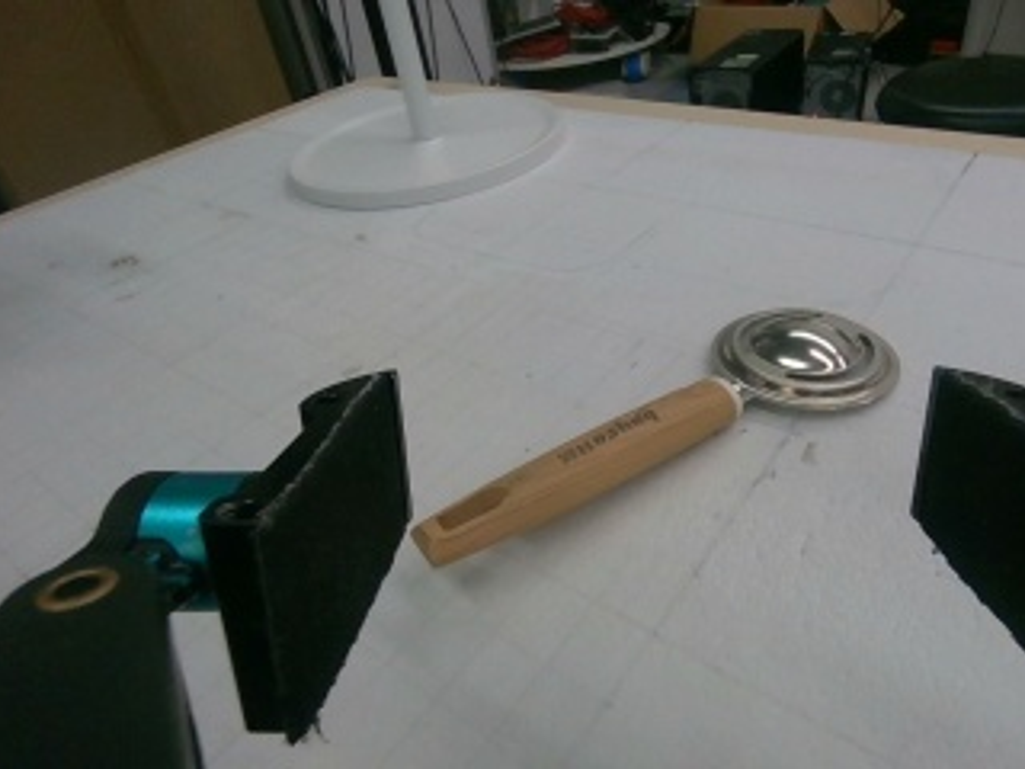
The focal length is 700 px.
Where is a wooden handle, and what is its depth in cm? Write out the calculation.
Position in the image: (639, 440)
Opposite edges: (564, 444), (591, 498)
Apparent size = sqrt((591 - 564)^2 + (498 - 444)^2) = 60 px
True size ≈ 2.0 cm
Distance = focal length * true size / apparent size = 700 * 2.0 / 60 = 23.3 cm
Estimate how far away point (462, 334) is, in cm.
32.8
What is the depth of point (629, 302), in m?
0.33
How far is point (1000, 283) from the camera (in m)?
0.31
